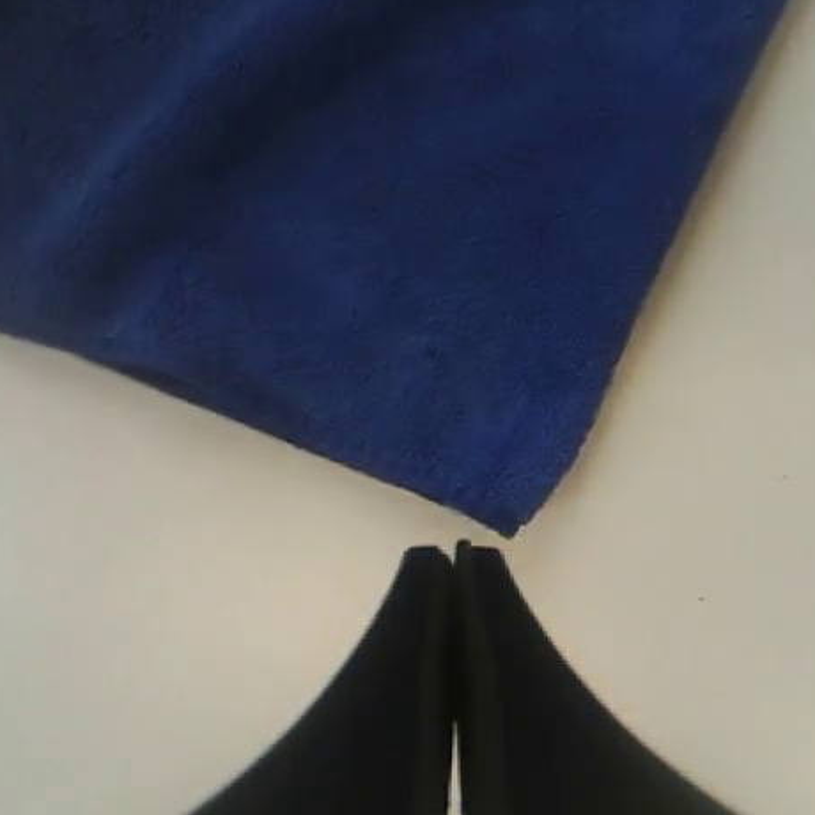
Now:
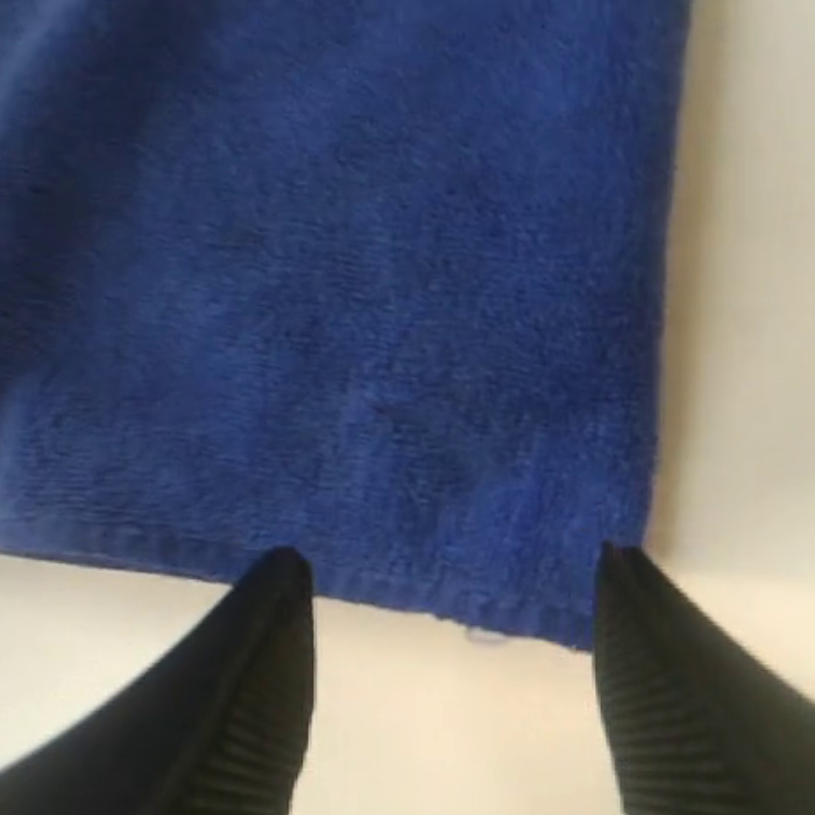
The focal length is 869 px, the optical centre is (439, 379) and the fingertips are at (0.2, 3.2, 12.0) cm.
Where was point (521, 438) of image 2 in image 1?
[512, 398]
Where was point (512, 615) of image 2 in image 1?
[474, 501]
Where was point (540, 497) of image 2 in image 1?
[512, 437]
